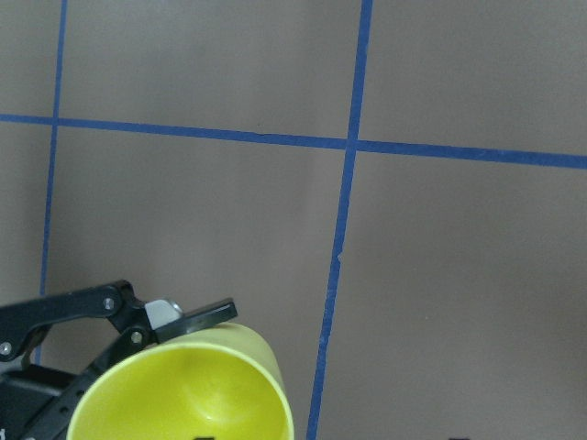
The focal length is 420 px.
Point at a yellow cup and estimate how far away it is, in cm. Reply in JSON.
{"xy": [208, 384], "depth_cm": 21.2}
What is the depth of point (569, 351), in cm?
32.2
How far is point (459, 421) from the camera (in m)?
0.35
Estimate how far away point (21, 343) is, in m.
0.19
